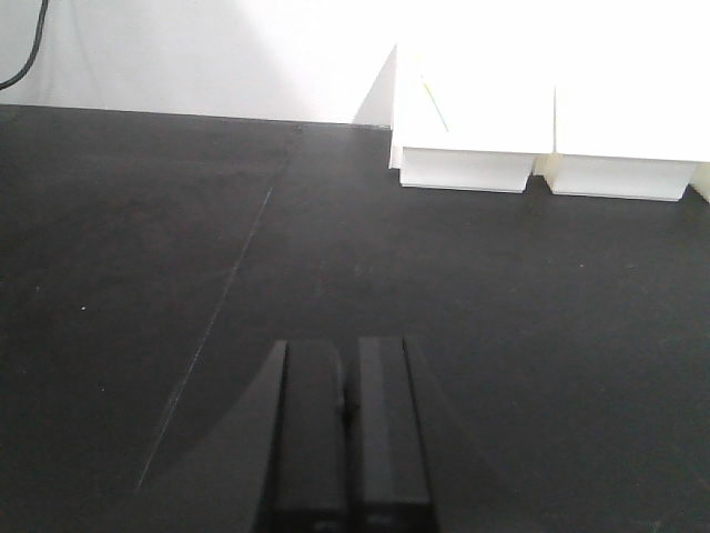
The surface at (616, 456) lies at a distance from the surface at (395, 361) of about 10.1 inches.
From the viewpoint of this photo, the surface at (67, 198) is 21.3 inches away.
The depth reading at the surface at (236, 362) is 13.8 inches.
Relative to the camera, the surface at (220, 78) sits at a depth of 29.8 inches.
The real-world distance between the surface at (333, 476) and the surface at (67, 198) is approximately 21.4 inches.
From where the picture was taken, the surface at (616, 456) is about 11.7 inches away.
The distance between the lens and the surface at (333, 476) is 3.0 inches.
